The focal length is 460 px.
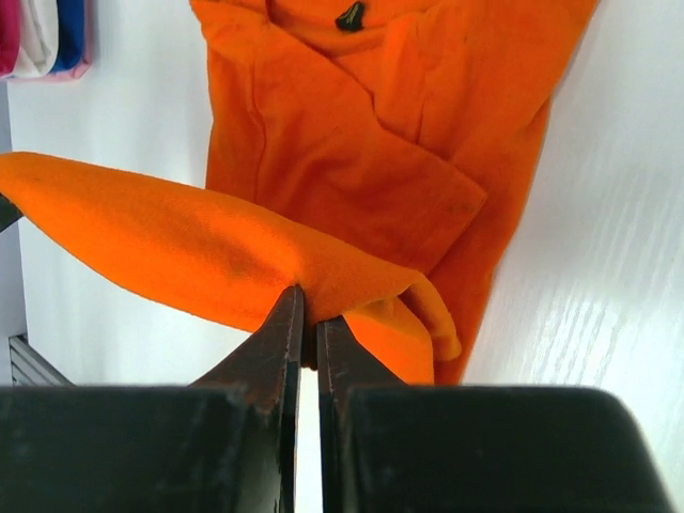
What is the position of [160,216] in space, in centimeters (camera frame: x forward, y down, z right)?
(17.2, -1.5, -6.9)

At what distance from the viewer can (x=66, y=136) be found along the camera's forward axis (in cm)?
49.5

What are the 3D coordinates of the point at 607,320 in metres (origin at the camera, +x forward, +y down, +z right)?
(0.216, 0.029, 0.121)

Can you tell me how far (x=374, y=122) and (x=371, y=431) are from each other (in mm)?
248

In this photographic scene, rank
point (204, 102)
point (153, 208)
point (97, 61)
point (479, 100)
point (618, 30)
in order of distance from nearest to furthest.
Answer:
point (153, 208), point (618, 30), point (479, 100), point (204, 102), point (97, 61)

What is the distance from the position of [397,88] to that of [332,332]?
0.18 m

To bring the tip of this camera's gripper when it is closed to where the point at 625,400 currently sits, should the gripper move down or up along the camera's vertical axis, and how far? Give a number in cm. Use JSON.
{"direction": "down", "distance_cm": 4.9}

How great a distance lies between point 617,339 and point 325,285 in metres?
0.16

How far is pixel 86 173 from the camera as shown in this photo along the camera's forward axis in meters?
0.19

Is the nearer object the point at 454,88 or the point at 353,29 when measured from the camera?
the point at 454,88

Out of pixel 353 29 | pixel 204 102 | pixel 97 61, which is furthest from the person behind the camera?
pixel 97 61

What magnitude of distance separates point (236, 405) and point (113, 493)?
0.035ft

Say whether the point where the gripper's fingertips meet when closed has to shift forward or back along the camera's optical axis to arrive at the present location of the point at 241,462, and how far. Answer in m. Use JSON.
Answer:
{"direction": "back", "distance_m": 0.113}

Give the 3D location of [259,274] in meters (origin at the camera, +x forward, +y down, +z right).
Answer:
(0.152, 0.006, -0.028)

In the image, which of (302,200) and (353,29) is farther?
(302,200)

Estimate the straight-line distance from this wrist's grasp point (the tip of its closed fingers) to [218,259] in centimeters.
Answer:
3.9

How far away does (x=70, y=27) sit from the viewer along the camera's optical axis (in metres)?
0.41

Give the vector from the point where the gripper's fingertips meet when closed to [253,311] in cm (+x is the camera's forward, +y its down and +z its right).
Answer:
(0.6, 0.1, -2.0)

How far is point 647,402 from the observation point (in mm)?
211

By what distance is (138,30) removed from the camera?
39.0cm

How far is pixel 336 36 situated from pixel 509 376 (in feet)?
0.70

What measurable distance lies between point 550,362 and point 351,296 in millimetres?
149

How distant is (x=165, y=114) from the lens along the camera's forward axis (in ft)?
1.26

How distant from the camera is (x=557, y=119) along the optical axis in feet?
0.70

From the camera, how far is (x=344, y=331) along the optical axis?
0.364ft

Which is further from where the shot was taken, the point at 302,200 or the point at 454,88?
the point at 302,200

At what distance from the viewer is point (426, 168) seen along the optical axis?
0.25 meters
